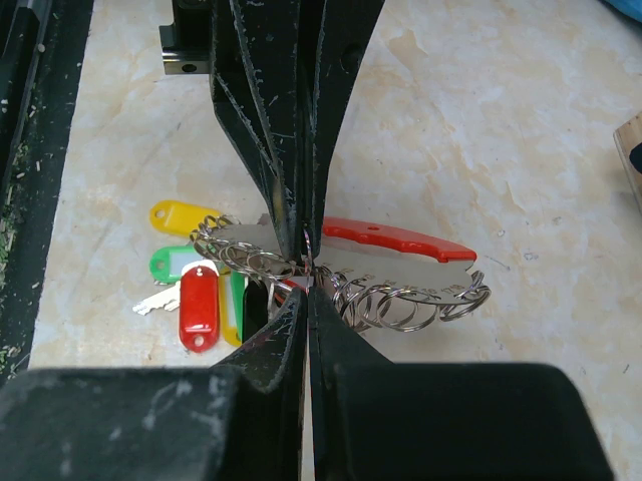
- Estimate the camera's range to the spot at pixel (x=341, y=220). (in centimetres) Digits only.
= 22.4
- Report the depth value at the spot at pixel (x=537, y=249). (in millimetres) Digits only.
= 270
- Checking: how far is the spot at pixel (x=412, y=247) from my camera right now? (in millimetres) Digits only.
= 196
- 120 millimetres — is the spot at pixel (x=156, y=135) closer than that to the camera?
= no
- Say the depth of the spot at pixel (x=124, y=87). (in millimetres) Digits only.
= 275
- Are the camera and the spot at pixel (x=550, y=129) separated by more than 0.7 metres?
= no
